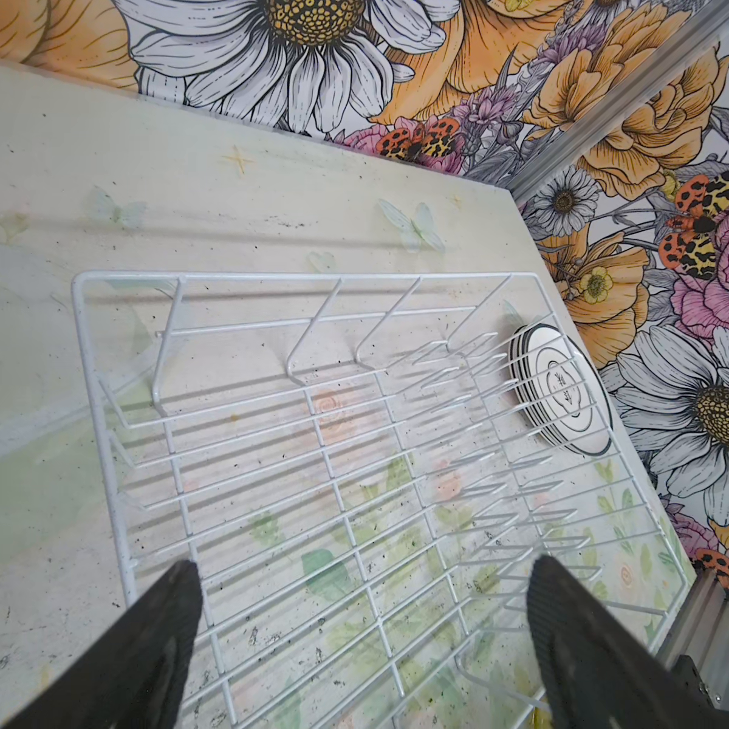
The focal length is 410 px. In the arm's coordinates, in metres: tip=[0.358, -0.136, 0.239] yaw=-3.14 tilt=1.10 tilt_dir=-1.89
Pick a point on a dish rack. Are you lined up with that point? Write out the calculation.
Dish rack: at (323, 451)
Spot straight below the gripper: (171, 606)
Gap right in the picture ~ 0.090 m
Gap up in the picture ~ 0.104 m
Picture right, in the arm's axes = (cos(yaw), sin(yaw)) = (cos(-3.14), sin(-3.14)) = (-1.000, -0.002)
Picture up, in the arm's axes = (-sin(yaw), cos(yaw)) = (0.002, -1.000)
Move = gap right * picture right + gap up * picture up = 0.090 * (-1.000, -0.002) + 0.104 * (0.002, -1.000) = (-0.090, -0.104) m
New position = tip + move = (0.358, -0.136) + (-0.090, -0.104) = (0.268, -0.240) m
Distance to move = sqrt((-0.090)**2 + (-0.104)**2) = 0.138 m
Lined up (within 0.02 m)? 0.138 >= 0.02, so no
